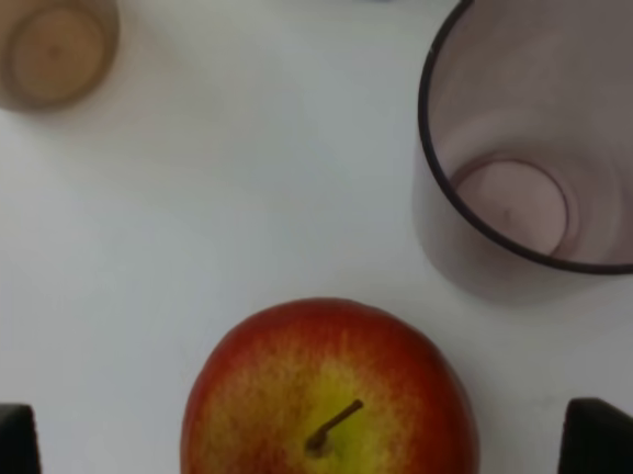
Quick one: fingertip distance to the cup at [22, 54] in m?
roughly 0.175 metres
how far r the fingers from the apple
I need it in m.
roughly 0.049 metres
